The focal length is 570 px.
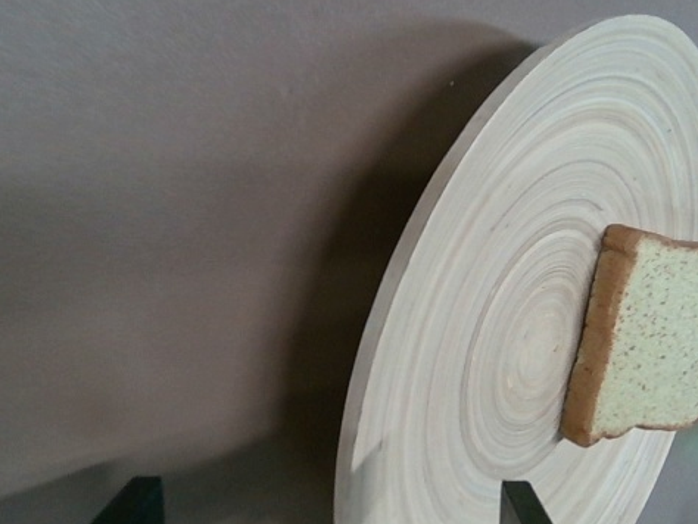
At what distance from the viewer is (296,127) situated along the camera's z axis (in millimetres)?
171

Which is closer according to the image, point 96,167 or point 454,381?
point 96,167

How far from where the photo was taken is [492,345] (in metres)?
0.243

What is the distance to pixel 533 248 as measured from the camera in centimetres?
24.6

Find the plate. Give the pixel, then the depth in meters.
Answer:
(483, 358), 0.240 meters

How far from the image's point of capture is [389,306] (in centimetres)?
15.6

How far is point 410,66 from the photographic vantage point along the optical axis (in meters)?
0.196

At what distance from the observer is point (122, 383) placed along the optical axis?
152mm

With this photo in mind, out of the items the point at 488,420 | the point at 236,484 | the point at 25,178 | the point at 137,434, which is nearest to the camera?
the point at 25,178

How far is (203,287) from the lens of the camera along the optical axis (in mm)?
162

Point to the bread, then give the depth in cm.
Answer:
[673, 336], 30.5 cm

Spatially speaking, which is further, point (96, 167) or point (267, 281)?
point (267, 281)

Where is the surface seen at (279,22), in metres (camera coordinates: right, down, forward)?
(-0.019, -0.066, 0.159)

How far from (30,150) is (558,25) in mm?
219

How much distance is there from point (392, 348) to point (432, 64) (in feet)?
0.340

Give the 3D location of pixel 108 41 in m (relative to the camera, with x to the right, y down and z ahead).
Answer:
(-0.055, -0.050, 0.132)

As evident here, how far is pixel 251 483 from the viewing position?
0.189 meters

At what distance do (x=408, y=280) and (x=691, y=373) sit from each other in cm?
25.0
